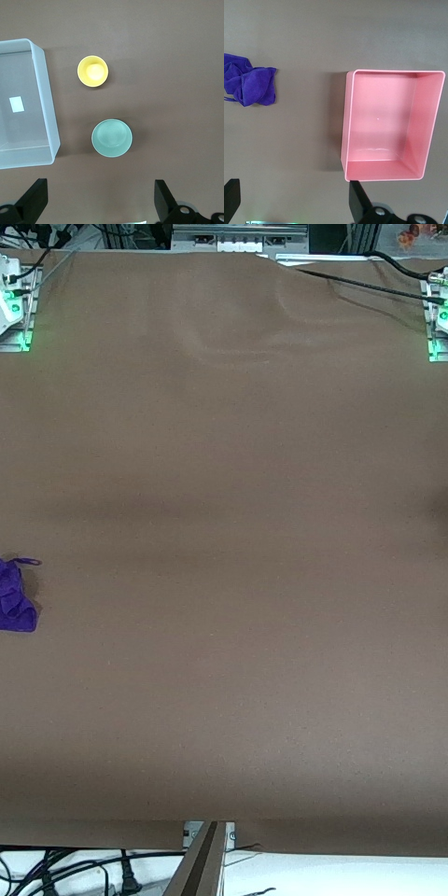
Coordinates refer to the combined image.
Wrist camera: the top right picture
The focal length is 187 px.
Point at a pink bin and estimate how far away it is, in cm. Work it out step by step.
Location: (379, 169)
Opposite edges: (388, 180), (396, 71)
Size in pixels = √((396 - 388)² + (180 - 71)²) = 109 px
Real size ≈ 33.2 cm
Depth = focal length · real size / size in pixels = 187 · 33.2 / 109 = 57.0 cm
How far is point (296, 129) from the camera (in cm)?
59.9
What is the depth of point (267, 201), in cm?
67.1
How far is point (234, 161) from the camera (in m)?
0.619
